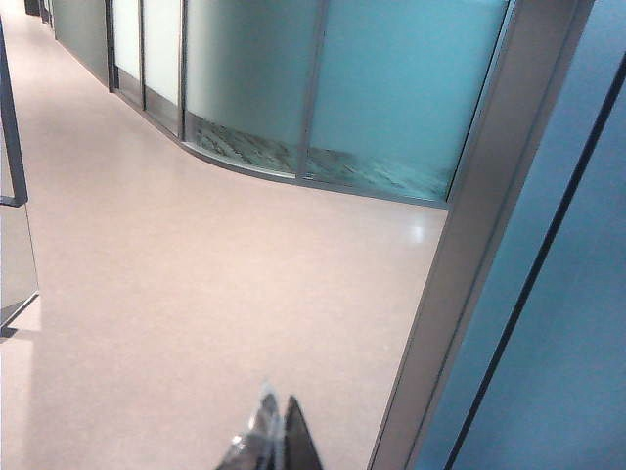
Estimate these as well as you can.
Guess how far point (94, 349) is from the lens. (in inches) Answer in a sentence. It's about 46.5 inches away.
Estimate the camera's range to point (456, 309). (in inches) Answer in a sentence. Point (456, 309) sits about 11.0 inches away.
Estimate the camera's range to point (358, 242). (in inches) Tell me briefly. About 76.6 inches from the camera.
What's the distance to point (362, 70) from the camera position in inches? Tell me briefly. Somewhere near 85.4 inches.
